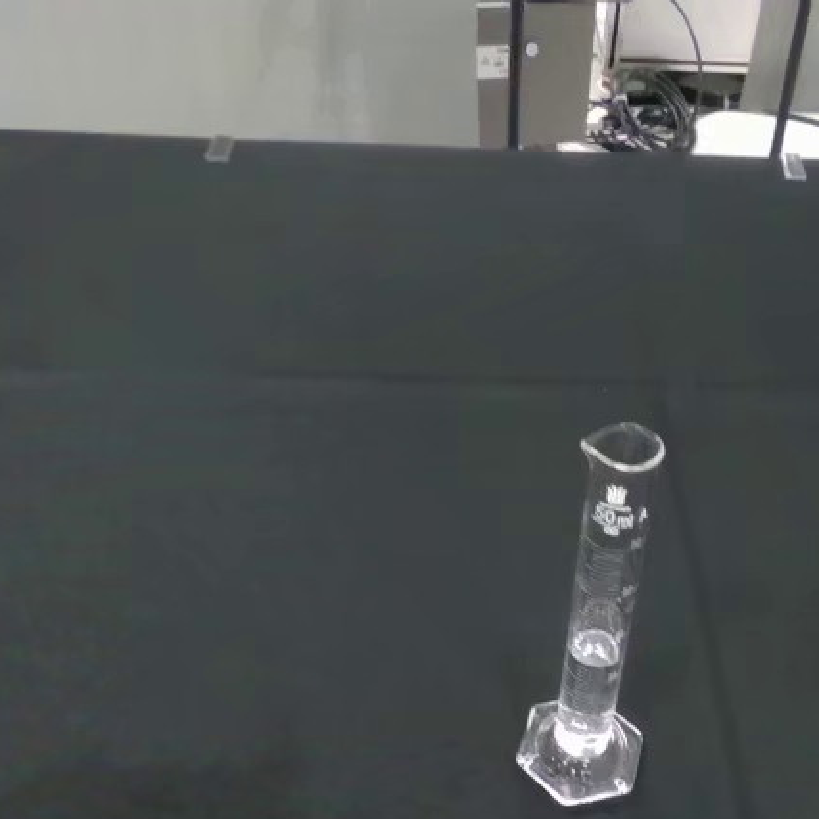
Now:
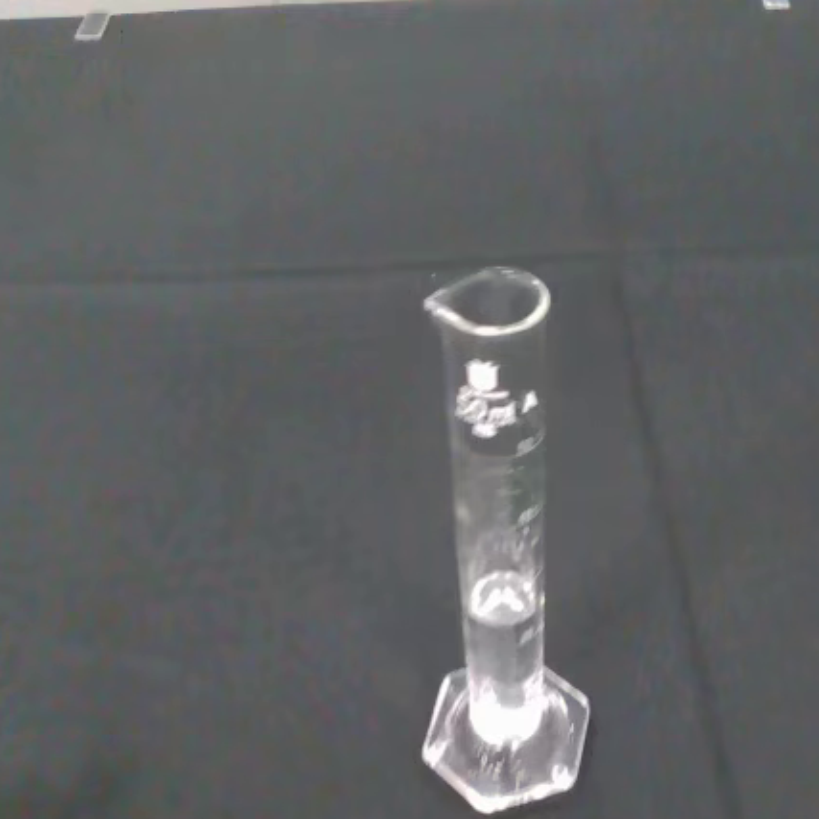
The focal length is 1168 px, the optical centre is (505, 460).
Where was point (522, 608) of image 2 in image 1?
[608, 657]
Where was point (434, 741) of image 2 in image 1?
[526, 751]
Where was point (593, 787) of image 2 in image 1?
[645, 795]
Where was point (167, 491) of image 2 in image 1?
[312, 548]
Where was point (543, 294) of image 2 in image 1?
[661, 445]
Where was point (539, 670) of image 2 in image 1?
[613, 705]
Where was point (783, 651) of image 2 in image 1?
[787, 707]
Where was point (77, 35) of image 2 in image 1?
[207, 156]
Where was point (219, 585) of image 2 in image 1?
[356, 624]
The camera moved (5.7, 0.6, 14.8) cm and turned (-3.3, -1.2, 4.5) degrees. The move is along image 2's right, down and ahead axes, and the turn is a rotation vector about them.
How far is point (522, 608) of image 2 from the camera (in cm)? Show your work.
In image 1: (608, 657)
Lens distortion: small
Corrected for the turn = (608, 657) rotated by (3.3, 1.2, -4.5) degrees = (644, 579)
Shift in x = 644 - 522 = 122 px
Pixels from centre = 644 - 505 = 139 px
Depth = (focal length * move right - pixels from centre * move ahead) / shift = (1168 * 5.7 - 139 * 14.8) / 122 = (6657.6 - 2057.2) / 122 = 4600.4 / 122 = 37.7 cm
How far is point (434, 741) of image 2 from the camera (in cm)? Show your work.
In image 1: (526, 751)
Lens distortion: small
Corrected for the turn = (526, 751) rotated by (3.3, 1.2, -4.5) degrees = (570, 677)
Shift in x = 570 - 434 = 136 px
Pixels from centre = 570 - 505 = 65 px
Depth = (focal length * move right - pixels from centre * move ahead) / shift = (1168 * 5.7 - 65 * 14.8) / 136 = (6657.6 - 962) / 136 = 5695.6 / 136 = 41.9 cm
